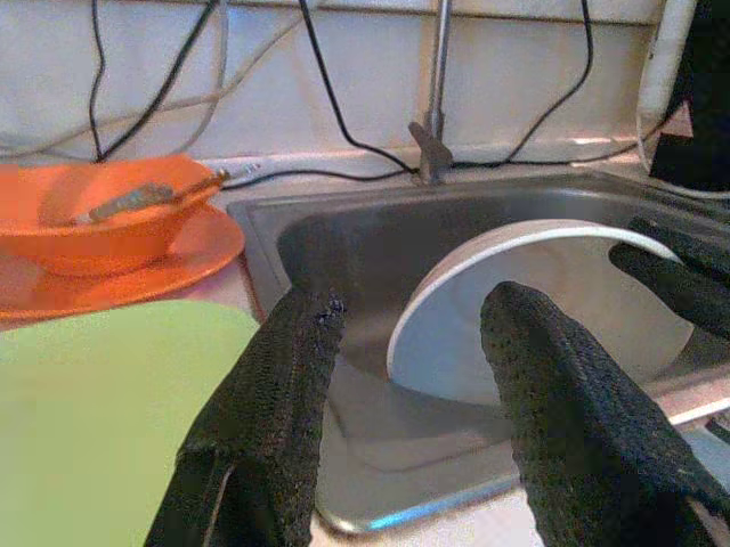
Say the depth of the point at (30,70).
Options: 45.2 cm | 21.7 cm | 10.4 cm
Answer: 45.2 cm
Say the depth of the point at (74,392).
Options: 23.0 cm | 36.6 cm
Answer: 23.0 cm
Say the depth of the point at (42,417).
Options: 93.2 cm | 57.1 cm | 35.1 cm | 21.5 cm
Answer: 21.5 cm
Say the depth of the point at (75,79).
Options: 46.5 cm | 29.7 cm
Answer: 46.5 cm
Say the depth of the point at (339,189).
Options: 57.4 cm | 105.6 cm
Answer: 57.4 cm
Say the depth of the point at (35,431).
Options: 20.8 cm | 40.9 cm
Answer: 20.8 cm
